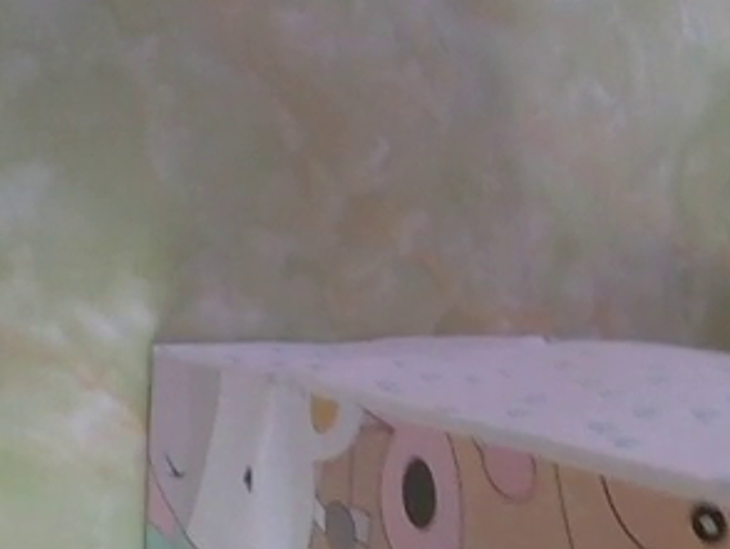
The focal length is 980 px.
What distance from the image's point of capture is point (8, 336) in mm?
183

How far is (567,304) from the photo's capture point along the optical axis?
268 millimetres

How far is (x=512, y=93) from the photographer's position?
0.253 meters

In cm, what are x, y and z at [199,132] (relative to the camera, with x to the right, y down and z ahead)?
(-3.4, -2.9, 20.4)

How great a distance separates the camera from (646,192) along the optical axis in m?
0.286

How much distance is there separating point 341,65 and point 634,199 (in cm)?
10.6

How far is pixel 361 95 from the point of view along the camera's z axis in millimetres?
227

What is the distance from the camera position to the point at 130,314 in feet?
0.645

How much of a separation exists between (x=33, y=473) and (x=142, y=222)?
53mm

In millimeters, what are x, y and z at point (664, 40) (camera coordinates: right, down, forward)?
(88, -69, 288)

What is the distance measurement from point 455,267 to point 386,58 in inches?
2.11

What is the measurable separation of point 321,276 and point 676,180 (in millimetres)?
130

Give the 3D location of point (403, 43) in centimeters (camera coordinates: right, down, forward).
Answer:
(0.9, -5.4, 23.3)

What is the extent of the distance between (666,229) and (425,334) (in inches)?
3.77

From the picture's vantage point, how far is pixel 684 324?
29.9 cm

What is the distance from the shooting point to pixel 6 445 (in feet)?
0.602

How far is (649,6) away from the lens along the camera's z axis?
11.13 inches
